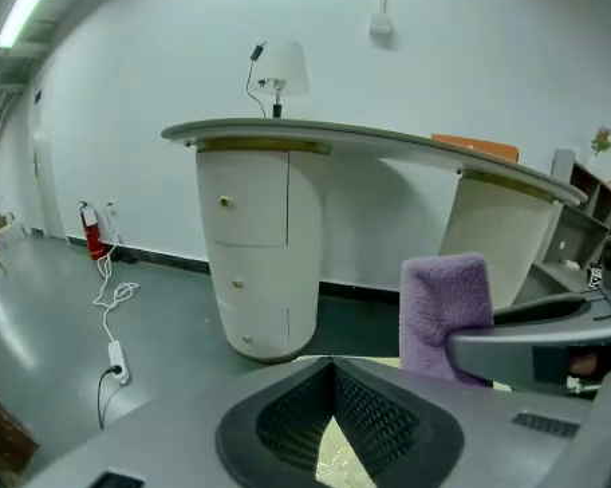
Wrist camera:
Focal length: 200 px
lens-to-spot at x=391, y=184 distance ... 824 mm.
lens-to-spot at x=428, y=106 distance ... 683 mm.
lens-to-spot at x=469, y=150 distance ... 291 mm.
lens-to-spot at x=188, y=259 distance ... 1214 mm.
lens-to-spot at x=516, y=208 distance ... 316 mm.
